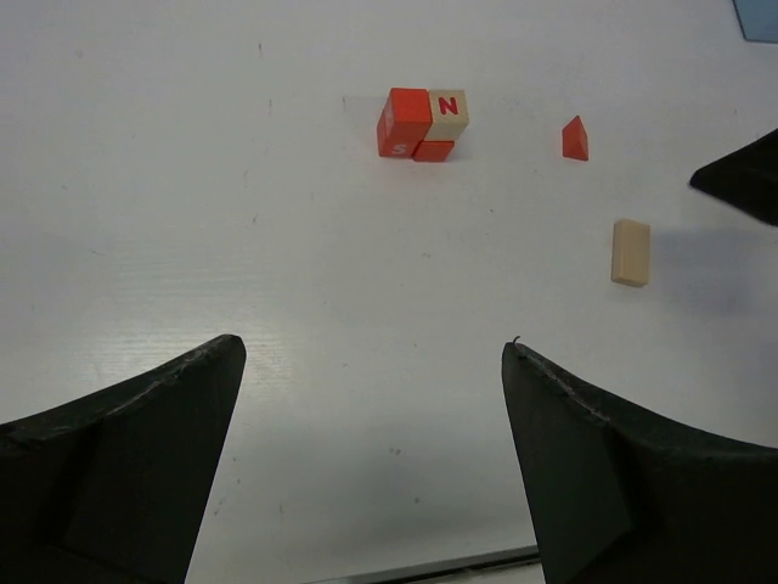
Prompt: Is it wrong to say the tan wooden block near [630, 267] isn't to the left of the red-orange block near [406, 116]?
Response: No.

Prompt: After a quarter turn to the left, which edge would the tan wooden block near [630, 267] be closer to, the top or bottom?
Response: Top.

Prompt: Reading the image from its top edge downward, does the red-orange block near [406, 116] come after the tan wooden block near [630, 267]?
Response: No.

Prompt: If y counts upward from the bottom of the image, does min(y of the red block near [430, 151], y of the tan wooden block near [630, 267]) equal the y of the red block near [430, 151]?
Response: No.

